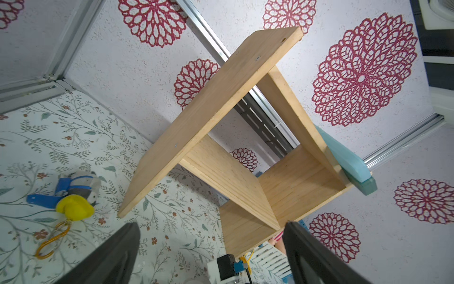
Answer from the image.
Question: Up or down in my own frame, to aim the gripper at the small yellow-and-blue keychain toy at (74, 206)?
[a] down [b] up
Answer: [a]

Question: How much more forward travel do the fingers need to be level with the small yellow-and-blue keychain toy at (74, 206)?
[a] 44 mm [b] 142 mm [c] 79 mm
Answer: [b]

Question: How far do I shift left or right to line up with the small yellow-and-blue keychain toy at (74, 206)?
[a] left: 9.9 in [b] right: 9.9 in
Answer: [a]

